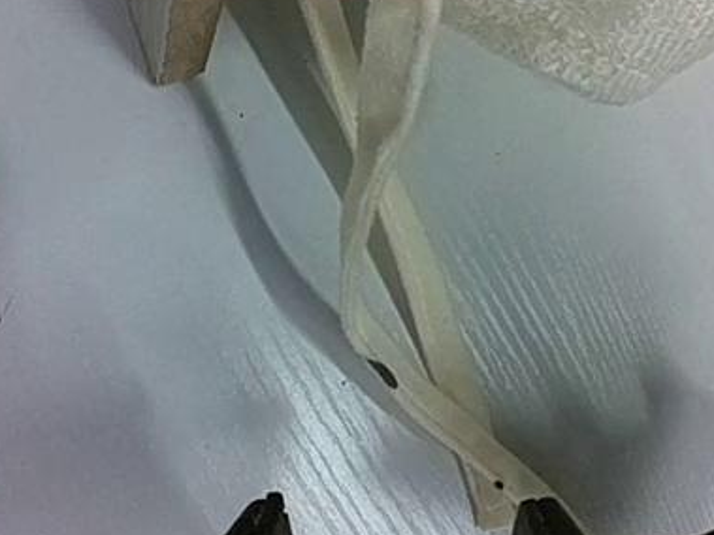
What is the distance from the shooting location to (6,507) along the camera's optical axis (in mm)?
139

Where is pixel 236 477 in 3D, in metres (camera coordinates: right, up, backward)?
(-0.031, -0.054, -0.159)

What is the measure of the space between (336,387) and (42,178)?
3.70 inches

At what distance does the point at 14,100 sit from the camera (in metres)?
0.15

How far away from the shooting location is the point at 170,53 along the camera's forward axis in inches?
5.48

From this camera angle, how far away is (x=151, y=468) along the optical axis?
152 millimetres

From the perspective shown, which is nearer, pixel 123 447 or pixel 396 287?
pixel 123 447

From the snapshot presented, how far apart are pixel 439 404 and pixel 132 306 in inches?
3.45

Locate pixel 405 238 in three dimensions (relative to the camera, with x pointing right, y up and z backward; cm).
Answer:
(1.4, 0.8, -18.1)

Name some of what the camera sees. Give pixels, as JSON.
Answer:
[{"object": "ties", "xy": [366, 232]}]

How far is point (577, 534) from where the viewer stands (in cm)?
8.1

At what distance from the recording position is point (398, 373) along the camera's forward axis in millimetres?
176

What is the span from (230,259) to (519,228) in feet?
0.29

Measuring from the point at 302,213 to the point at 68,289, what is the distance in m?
0.07

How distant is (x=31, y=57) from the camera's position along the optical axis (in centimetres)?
15.1

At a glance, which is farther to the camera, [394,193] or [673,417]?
[673,417]

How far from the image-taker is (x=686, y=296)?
0.21 m
